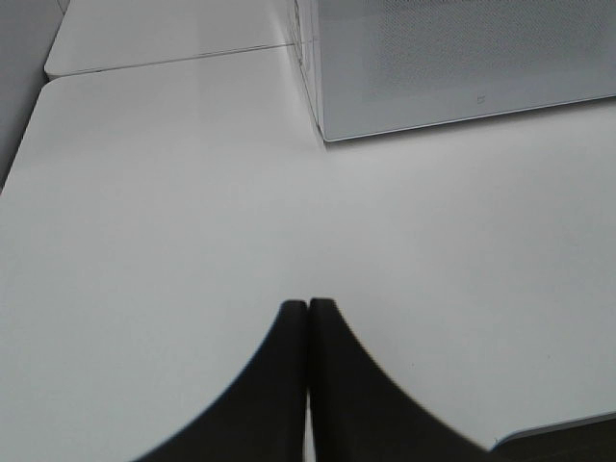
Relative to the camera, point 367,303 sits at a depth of 40.8 cm.
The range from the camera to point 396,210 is 47.6 cm.
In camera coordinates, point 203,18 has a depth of 79.2 cm.
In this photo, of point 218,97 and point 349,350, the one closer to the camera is point 349,350.
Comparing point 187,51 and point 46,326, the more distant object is point 187,51.
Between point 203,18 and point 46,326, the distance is 56.2 cm.
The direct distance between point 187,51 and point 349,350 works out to 71.6 cm.
